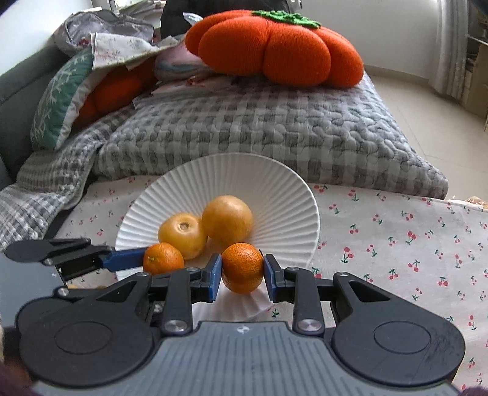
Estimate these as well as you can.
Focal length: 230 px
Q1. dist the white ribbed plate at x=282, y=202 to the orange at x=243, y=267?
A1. Estimated: 112 mm.

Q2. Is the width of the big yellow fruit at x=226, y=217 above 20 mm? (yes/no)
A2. Yes

